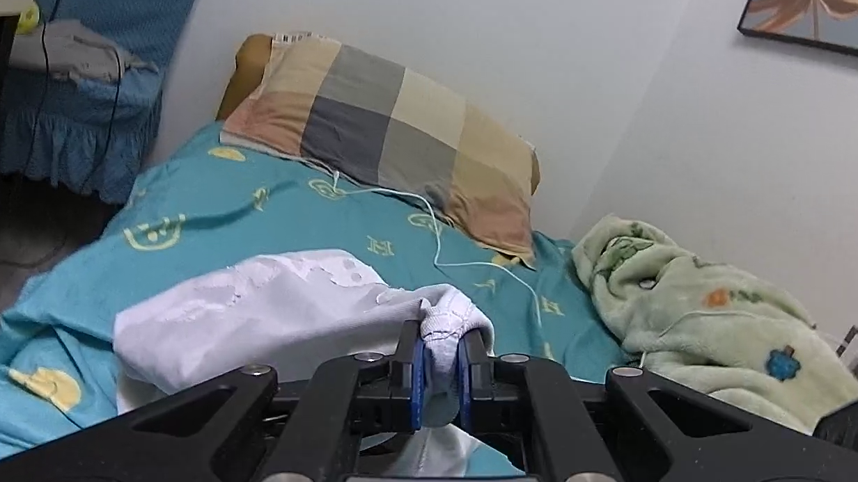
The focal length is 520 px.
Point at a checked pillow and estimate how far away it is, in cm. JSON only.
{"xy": [388, 145], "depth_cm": 108.0}
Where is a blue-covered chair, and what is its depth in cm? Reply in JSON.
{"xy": [109, 5], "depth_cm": 102.2}
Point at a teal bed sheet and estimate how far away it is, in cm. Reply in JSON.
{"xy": [311, 214], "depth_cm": 76.7}
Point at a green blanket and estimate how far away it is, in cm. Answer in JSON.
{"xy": [701, 318], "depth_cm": 65.1}
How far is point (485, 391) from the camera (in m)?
0.101
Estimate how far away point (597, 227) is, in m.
1.106
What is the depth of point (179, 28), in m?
1.141
